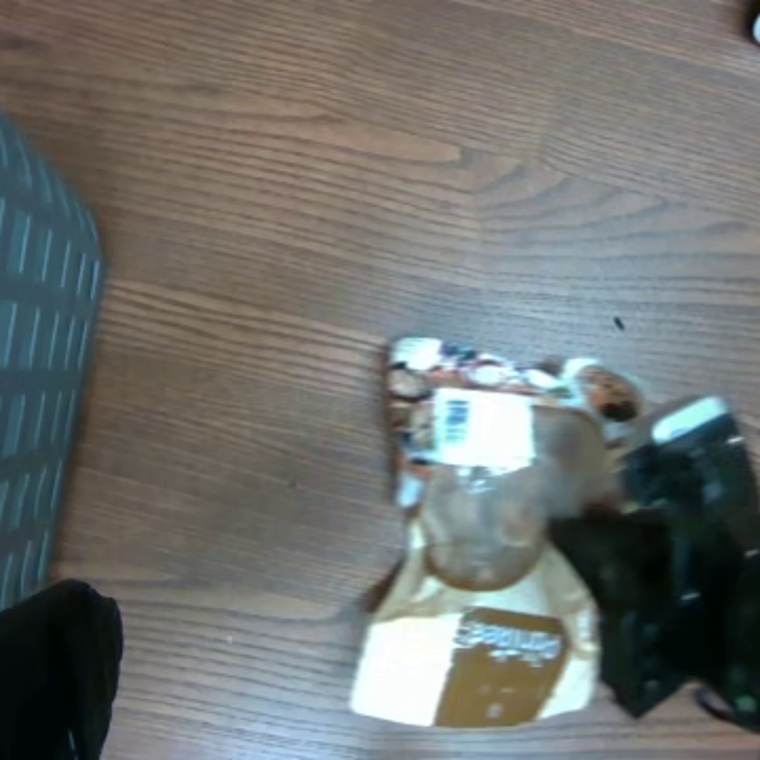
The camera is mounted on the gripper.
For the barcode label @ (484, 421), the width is 2.3 inches.
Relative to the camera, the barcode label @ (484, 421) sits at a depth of 15.7 inches.
